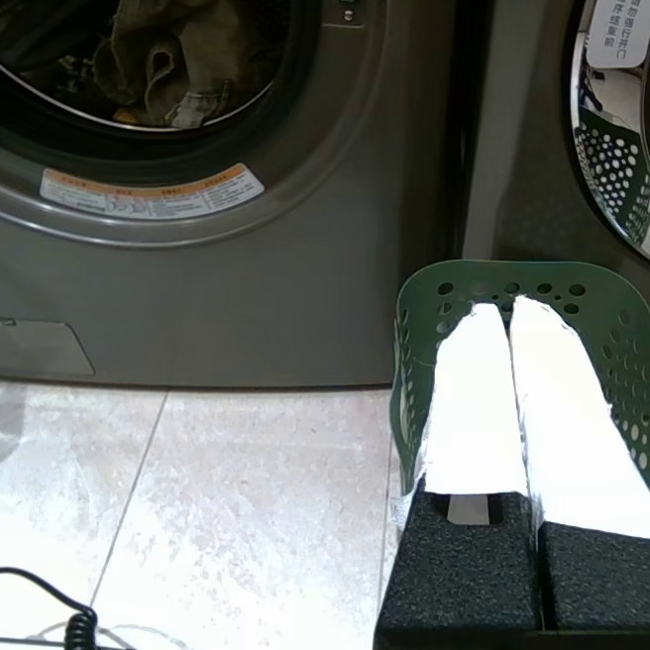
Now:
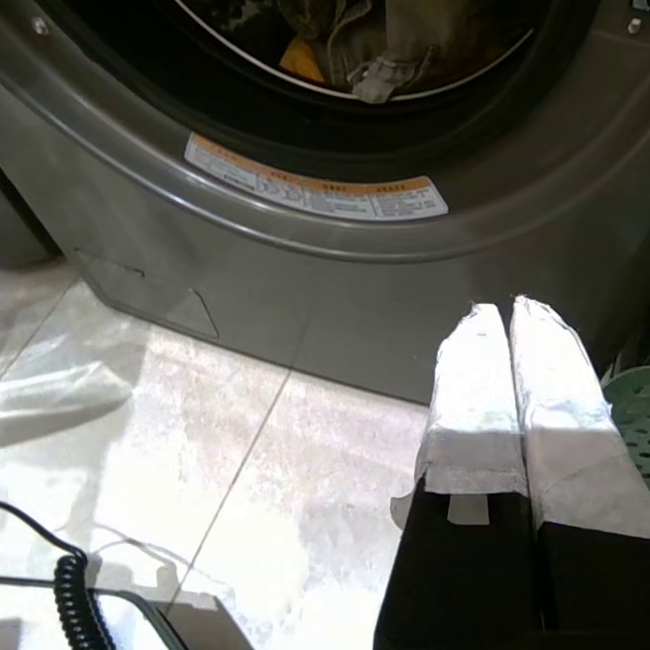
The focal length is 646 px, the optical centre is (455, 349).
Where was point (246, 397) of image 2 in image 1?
[130, 422]
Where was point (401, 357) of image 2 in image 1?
[259, 338]
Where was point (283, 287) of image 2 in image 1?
[145, 295]
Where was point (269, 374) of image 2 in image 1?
[148, 399]
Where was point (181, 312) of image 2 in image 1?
[56, 357]
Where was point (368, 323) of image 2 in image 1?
[224, 311]
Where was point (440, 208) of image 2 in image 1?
[257, 188]
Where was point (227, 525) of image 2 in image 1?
[134, 525]
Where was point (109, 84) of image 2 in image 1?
out of view
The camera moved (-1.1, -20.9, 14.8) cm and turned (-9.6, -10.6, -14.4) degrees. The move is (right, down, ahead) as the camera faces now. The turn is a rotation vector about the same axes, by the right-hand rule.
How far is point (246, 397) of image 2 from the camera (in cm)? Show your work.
Match in image 1: (130, 422)
Lens distortion: small
Without the rotation = (130, 422) rotated by (9.6, 10.6, 14.4) degrees = (272, 250)
Parallax in y = 250 − 397 = -147 px
Pixels from centre = 250 − 349 = -99 px
Depth = (focal length × move down − pixels from centre × move ahead) / parallax = (646 × (-20.9) − (-99) × 14.8) / (-147) = (-13501.4 − (-1465.2)) / (-147) = -12036.2 / (-147) = 81.9 cm
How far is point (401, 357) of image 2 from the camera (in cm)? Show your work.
Match in image 1: (259, 338)
Lens distortion: small
Without the rotation = (259, 338) rotated by (9.6, 10.6, 14.4) degrees = (402, 198)
Parallax in y = 198 − 357 = -159 px
Pixels from centre = 198 − 349 = -151 px
Depth = (focal length × move down − pixels from centre × move ahead) / parallax = (646 × (-20.9) − (-151) × 14.8) / (-159) = (-13501.4 − (-2234.8)) / (-159) = -11266.6 / (-159) = 70.9 cm
